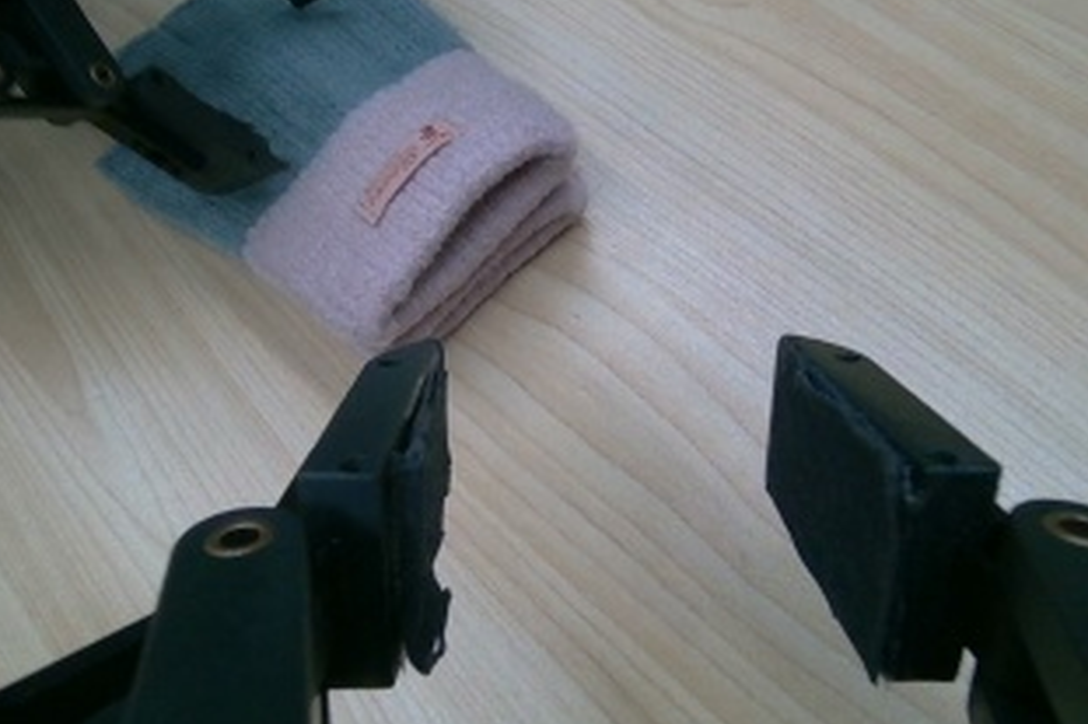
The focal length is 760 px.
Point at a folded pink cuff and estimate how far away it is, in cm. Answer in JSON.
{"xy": [418, 211], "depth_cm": 18.0}
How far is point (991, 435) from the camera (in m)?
0.185
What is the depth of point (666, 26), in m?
0.245
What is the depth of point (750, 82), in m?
0.232
